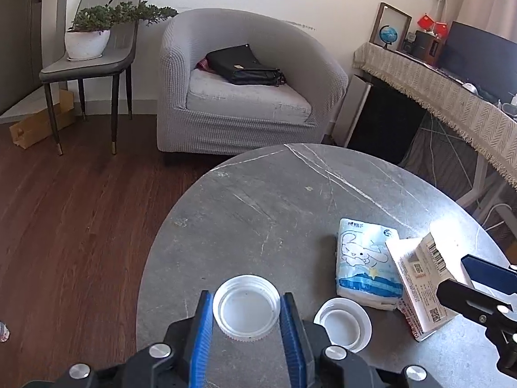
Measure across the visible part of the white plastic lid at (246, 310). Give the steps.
True size ≈ 3.1 cm
Edge pixels: (246, 274), (246, 341)
Apparent size = 341 - 274 = 67 px
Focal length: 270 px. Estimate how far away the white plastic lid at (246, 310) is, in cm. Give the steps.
Distance from the camera = focal length * true size / apparent size = 270 * 3.1 / 67 = 12.5 cm
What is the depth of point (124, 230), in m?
0.852
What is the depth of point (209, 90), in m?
0.886
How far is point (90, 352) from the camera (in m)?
0.557
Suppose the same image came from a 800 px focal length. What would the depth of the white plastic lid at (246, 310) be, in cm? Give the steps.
Distance from the camera = focal length * true size / apparent size = 800 * 3.1 / 67 = 37.0 cm
